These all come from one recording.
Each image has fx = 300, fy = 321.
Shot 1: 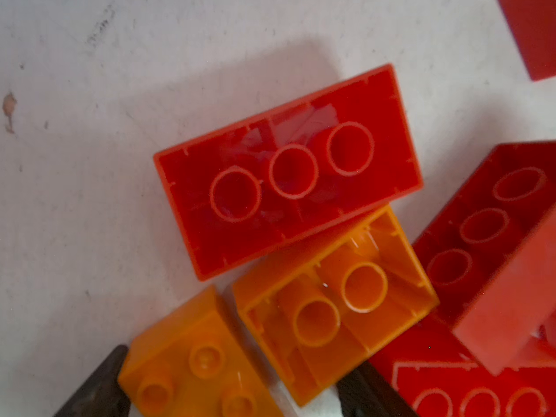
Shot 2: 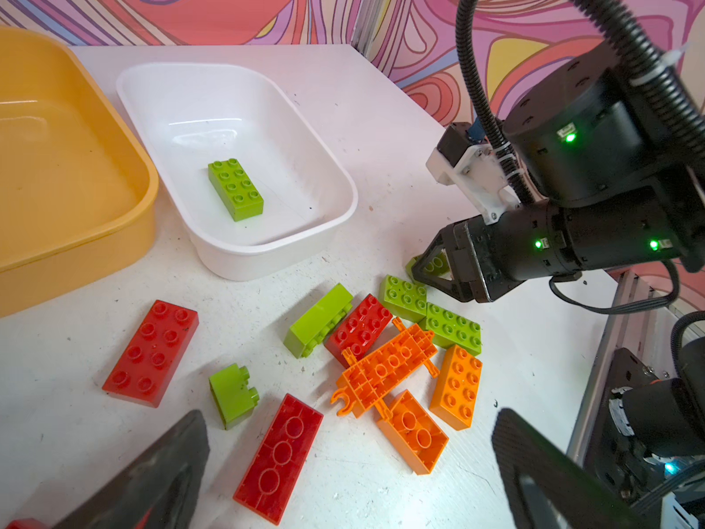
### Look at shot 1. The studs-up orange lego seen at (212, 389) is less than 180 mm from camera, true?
yes

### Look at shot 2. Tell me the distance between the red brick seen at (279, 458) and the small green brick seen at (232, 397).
49 mm

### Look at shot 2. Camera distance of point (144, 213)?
212 mm

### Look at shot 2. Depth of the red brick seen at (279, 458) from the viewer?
200 mm

